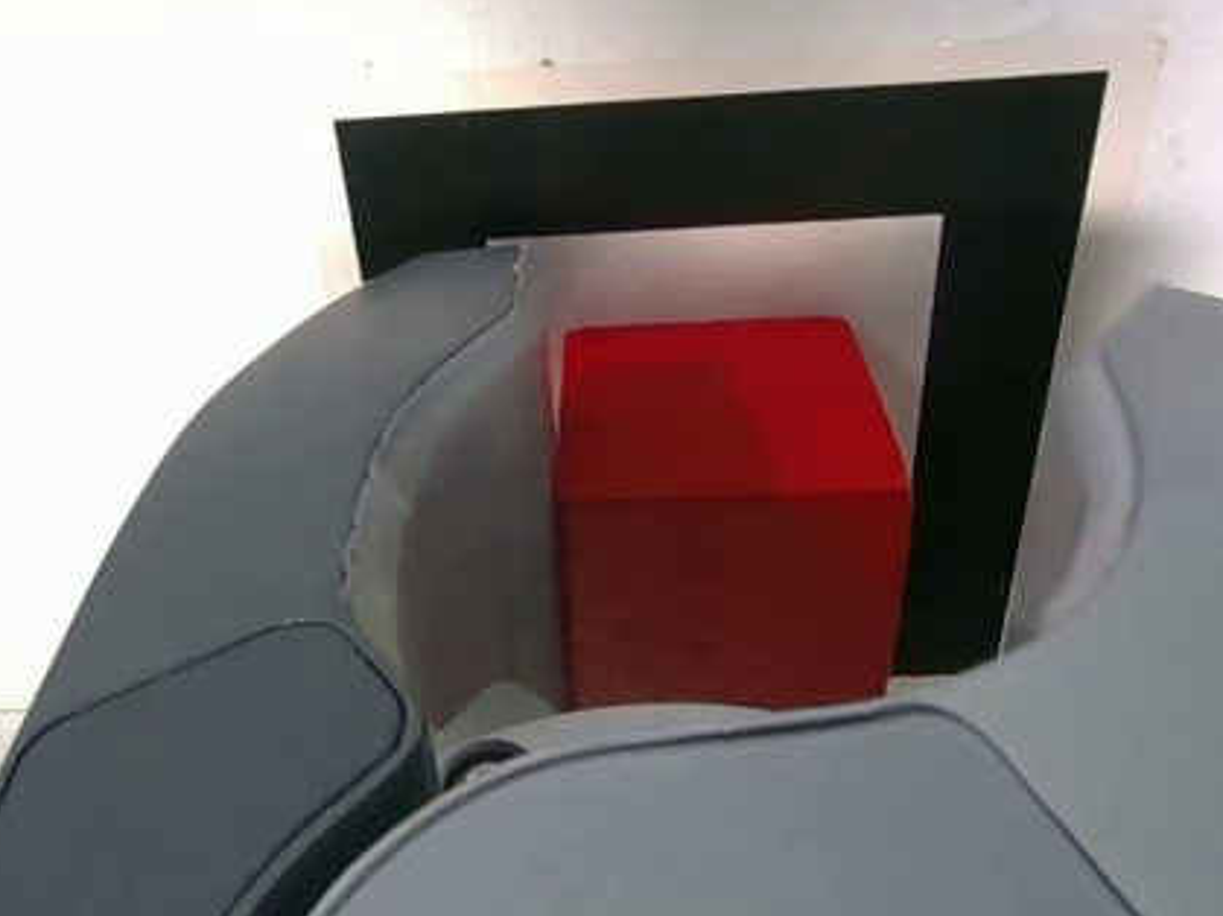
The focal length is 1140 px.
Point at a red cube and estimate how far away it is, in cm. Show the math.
Location: (734, 514)
Edges: (558, 513), (909, 513)
Size in the image = 909 - 558 = 351 px
Physical size ≈ 3.9 cm
Distance = focal length * physical size / size in the image = 1140 * 3.9 / 351 = 12.7 cm
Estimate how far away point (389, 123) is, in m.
0.147
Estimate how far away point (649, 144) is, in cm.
14.7
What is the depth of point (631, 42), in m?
0.141
